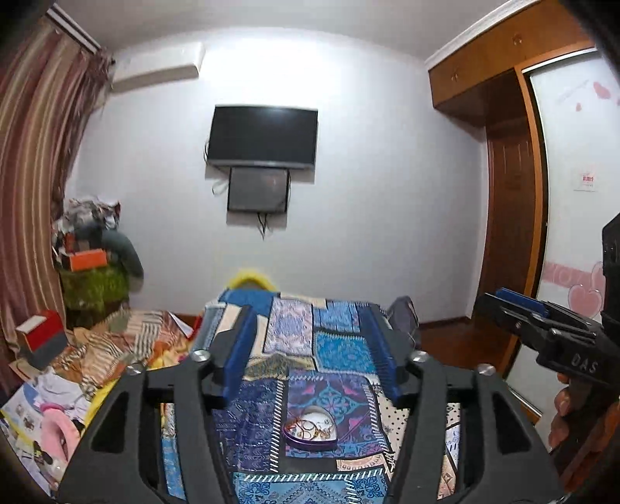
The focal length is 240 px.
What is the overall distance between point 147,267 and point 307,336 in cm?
141.2

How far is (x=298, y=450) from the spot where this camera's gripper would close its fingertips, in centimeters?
36.7

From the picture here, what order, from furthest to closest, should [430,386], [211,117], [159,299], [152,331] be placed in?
[159,299], [211,117], [152,331], [430,386]

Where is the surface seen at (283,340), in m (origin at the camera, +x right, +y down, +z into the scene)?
(-0.096, 0.322, 0.796)

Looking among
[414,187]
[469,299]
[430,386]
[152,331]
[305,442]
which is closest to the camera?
[430,386]

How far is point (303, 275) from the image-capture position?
5.627 feet

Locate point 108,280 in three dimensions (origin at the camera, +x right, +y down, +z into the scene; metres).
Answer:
(-1.364, 0.209, 1.160)

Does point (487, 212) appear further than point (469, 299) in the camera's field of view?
No

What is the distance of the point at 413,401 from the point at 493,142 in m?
2.625

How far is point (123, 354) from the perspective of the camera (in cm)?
65.5

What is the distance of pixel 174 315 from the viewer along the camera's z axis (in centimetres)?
99.4

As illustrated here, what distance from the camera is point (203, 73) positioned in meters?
1.345

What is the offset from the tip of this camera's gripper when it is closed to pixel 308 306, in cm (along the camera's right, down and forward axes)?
(-1.0, 20.4, 86.6)

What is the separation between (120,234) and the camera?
127.2 cm

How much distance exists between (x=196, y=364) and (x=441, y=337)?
7.432 ft

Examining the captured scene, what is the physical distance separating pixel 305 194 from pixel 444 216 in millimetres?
1228

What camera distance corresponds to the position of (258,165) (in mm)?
1476

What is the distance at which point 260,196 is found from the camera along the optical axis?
1.506 meters

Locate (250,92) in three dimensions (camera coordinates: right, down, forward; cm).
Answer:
(-44.7, -116.2, 144.3)

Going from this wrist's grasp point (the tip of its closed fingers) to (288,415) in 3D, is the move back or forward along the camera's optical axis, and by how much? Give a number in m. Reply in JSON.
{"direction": "forward", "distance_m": 0.267}

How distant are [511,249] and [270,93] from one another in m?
2.364

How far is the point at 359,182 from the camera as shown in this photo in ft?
5.496

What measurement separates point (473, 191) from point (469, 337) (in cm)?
140.0

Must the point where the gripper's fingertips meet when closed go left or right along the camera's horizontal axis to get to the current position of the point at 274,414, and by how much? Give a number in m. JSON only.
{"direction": "left", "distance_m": 0.073}

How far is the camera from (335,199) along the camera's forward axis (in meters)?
1.666

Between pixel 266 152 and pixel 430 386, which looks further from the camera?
pixel 266 152

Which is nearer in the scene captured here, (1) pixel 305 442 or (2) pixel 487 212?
(1) pixel 305 442
